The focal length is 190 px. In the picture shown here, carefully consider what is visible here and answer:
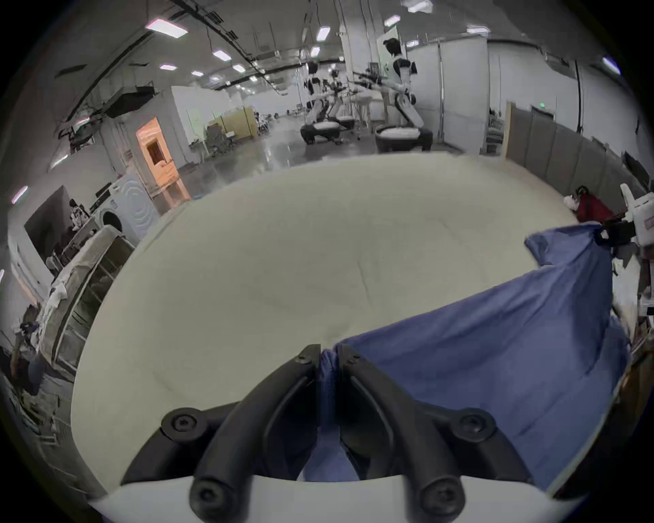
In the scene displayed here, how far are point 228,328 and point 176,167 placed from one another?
291.67 inches

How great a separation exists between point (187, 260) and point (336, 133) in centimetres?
343.1

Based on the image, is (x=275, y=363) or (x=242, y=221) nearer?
(x=275, y=363)

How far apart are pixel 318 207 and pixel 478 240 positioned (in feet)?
1.245

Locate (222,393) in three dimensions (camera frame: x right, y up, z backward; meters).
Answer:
(-0.138, -0.173, -0.192)

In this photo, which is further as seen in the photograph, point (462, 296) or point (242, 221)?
point (242, 221)

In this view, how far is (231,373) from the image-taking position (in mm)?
213

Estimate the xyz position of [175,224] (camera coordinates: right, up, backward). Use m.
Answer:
(-0.604, 0.151, -0.610)

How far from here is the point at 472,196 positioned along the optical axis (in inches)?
17.06

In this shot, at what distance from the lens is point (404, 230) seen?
36.4cm

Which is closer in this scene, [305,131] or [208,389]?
[208,389]

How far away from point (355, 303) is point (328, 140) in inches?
138.67

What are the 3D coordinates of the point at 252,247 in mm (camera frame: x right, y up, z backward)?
(-163, 32, -400)

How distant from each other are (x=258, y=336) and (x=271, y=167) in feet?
9.477

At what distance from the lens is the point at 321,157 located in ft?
7.975

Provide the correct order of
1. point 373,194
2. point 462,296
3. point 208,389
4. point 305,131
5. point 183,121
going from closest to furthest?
point 208,389 < point 462,296 < point 373,194 < point 305,131 < point 183,121

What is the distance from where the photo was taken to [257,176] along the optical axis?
774mm

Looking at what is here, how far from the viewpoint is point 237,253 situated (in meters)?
0.393

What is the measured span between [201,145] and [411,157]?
22.460 ft

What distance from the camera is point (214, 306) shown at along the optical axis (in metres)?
0.299

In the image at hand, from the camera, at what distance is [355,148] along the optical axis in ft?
8.335

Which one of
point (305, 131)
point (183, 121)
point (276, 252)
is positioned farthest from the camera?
point (183, 121)

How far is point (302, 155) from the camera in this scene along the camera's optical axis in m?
2.720
